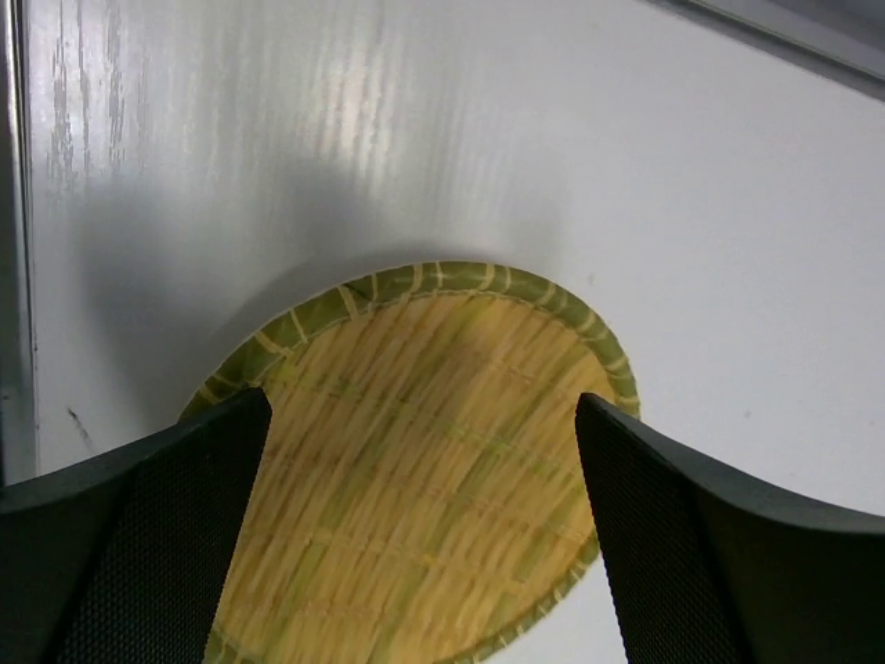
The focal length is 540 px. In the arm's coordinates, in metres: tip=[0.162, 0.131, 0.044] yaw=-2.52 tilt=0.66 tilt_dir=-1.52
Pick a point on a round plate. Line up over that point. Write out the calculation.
Round plate: at (429, 511)
Going straight down, the gripper lands at: (394, 369)
Gap right in the image ≈ 0.014 m
Gap up in the image ≈ -0.061 m
Image right, in the arm's axes = (cos(yaw), sin(yaw)) = (cos(-2.52), sin(-2.52)) = (-0.813, -0.582)
Image up, in the arm's axes = (-sin(yaw), cos(yaw)) = (0.582, -0.813)
Move = gap right × image right + gap up × image up = 0.014 × (-0.813, -0.582) + (-0.061) × (0.582, -0.813) = (-0.047, 0.041) m
New position = tip + move = (0.162, 0.131) + (-0.047, 0.041) = (0.115, 0.172) m
Length of the move = √((-0.047)² + 0.041²) = 0.062 m
Lined up to begin with (within 0.02 m)? 0.062 ≥ 0.02, so no
